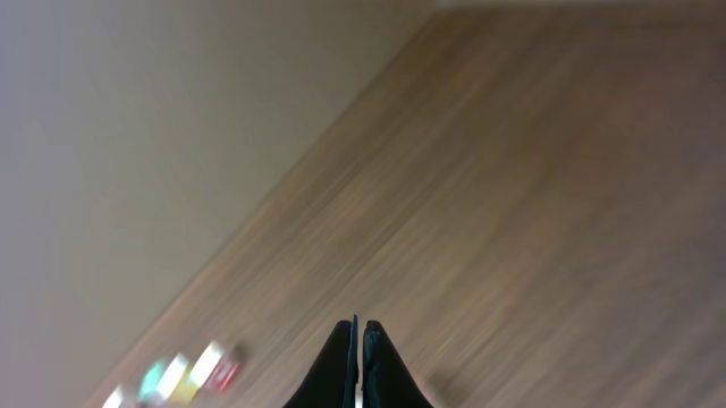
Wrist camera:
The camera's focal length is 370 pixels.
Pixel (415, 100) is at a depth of 0.496 metres.
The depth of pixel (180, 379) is 0.403 metres.
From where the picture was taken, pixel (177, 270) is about 0.538 metres away.
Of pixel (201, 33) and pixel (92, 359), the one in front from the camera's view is pixel (201, 33).
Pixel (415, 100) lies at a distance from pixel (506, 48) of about 0.126 metres.
